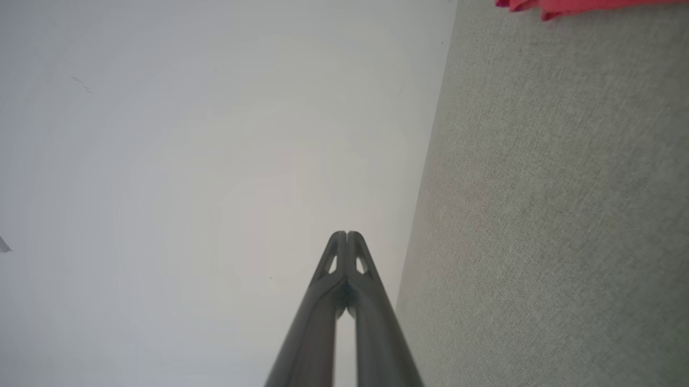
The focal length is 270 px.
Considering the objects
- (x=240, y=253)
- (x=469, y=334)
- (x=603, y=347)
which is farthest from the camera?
(x=240, y=253)

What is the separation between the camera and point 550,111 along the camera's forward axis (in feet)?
0.486

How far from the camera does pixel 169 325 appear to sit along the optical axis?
0.753 metres

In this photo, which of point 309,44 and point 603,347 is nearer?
point 603,347

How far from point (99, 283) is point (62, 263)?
0.311 ft

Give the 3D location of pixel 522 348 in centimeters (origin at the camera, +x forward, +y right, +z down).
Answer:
(17.0, 11.9, 10.2)

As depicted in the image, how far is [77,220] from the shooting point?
583 millimetres

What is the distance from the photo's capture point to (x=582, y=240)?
0.129m

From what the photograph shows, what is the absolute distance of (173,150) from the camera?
0.528 m

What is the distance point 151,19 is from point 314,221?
0.480 meters

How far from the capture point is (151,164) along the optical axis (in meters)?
0.538

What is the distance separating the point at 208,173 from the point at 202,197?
0.060 m

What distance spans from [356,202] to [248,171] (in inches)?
9.76

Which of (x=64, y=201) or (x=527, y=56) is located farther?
(x=64, y=201)

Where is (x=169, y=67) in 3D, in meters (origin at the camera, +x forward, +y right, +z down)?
(0.458, -0.305, -0.222)

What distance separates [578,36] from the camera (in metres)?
0.129

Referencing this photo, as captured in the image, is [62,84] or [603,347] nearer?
[603,347]

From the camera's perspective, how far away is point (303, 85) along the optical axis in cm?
49.7

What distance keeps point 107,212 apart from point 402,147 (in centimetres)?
67.1

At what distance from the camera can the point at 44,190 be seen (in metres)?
0.545

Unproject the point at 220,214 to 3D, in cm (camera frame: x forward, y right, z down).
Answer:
(60.1, -27.8, 4.8)

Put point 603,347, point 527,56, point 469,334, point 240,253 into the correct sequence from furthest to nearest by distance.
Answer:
1. point 240,253
2. point 469,334
3. point 527,56
4. point 603,347

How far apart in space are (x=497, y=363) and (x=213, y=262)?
2.102 feet
